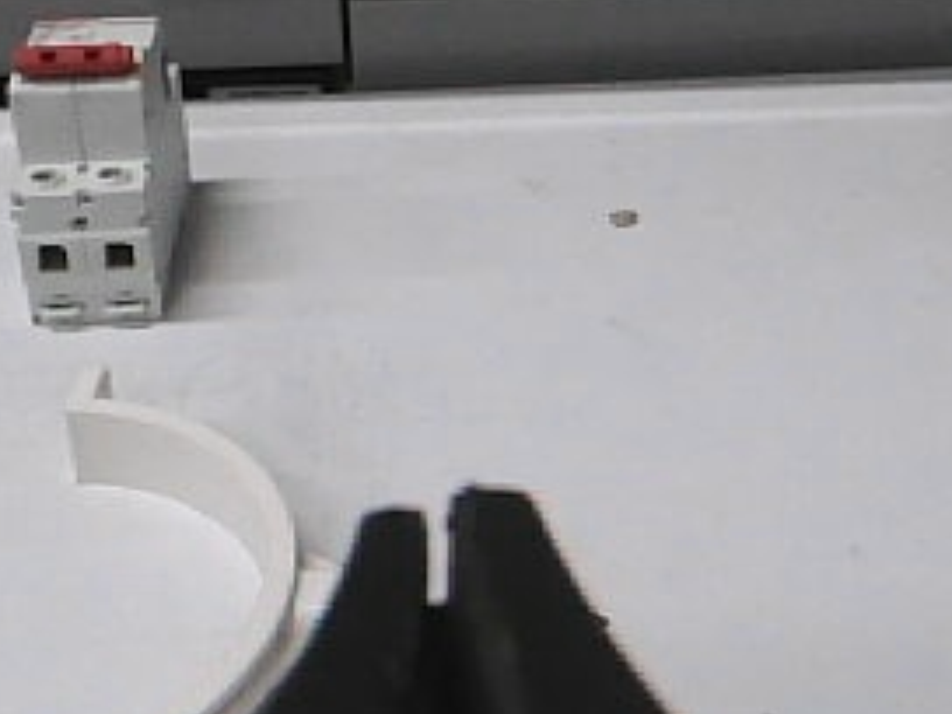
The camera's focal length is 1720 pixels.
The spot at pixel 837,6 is 2.4 centimeters above the table.
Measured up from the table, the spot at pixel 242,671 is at 1.9 centimeters.
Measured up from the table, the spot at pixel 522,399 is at 0.0 centimeters.
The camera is 26.1 centimeters above the table.
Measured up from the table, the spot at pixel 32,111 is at 6.0 centimeters.
